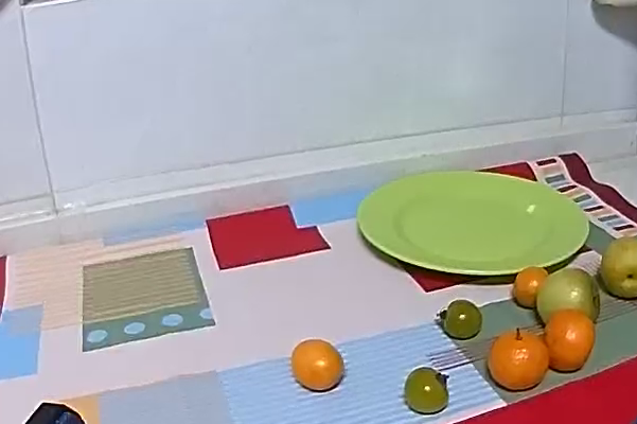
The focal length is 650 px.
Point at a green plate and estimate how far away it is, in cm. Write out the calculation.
Location: (456, 224)
Opposite edges: (357, 224), (588, 224)
Size in the image = 588 - 357 = 231 px
Actual size ≈ 22.2 cm
Depth = focal length × actual size / size in the image = 650 × 22.2 / 231 = 62.5 cm
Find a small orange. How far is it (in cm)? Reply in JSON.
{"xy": [314, 363], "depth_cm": 41.7}
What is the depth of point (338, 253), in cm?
60.3
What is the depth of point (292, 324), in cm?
49.9
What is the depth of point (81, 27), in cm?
54.5
